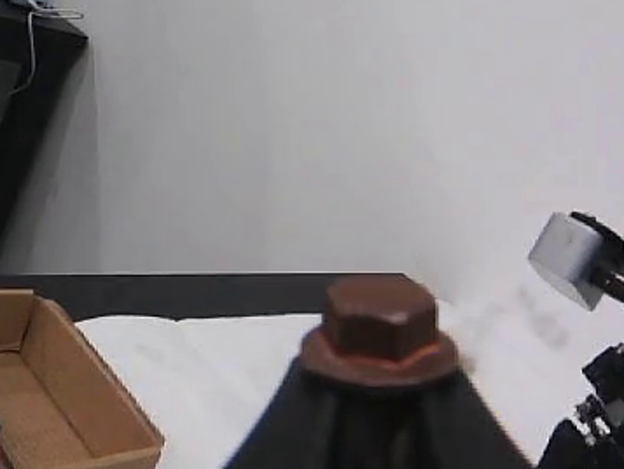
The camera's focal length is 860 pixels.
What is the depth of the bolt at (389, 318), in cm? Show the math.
Actual span ≈ 1.3 cm
Edge pixels: (324, 318), (436, 318)
Span in the image = 436 - 324 = 112 px
Distance from the camera = focal length · actual span / span in the image = 860 · 1.3 / 112 = 10.0 cm
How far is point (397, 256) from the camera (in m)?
0.947
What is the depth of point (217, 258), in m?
1.150
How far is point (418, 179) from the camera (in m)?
0.923
